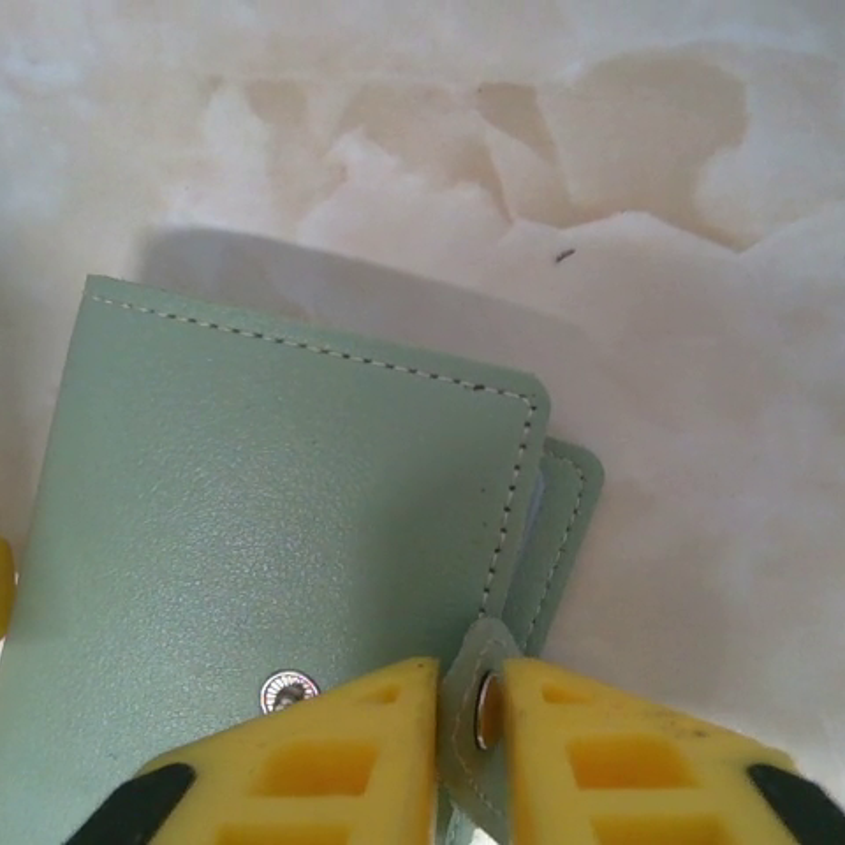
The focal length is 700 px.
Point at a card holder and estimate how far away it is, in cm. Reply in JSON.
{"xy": [275, 493], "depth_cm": 9.6}
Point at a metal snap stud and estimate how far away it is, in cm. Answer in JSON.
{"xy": [289, 687], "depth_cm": 9.8}
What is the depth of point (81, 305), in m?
0.099
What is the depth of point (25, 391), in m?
0.117
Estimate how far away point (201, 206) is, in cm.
11.1
